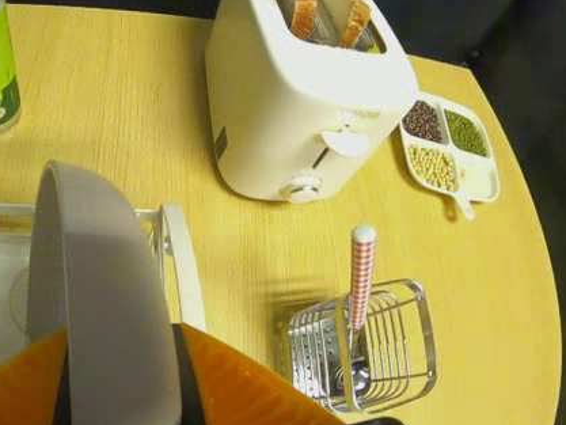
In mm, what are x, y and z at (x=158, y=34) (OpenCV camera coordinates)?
(-134, -234, 458)

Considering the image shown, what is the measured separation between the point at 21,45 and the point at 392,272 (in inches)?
18.58

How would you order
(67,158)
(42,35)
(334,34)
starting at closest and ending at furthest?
(334,34) < (67,158) < (42,35)

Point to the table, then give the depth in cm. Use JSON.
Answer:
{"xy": [118, 97], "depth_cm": 39.7}

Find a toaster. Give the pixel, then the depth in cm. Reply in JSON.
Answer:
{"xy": [302, 83], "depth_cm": 27.3}

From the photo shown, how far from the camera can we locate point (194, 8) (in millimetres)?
558

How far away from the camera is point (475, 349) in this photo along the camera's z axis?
0.425 m

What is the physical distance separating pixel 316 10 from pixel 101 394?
0.339 m

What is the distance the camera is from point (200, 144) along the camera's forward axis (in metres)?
0.407

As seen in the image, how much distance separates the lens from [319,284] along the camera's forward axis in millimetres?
389

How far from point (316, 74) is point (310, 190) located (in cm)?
12.0

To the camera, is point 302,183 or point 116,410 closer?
point 116,410

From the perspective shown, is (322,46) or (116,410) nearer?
(116,410)

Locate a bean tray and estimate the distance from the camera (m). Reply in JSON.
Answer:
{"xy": [449, 148], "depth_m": 0.518}

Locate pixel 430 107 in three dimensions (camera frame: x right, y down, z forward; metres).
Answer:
(0.201, -0.143, 0.546)

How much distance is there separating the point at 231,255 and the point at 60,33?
0.335m

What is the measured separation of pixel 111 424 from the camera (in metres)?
0.087

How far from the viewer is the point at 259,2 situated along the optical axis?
0.296 meters

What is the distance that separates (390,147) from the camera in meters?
0.505

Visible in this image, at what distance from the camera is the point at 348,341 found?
0.919 ft
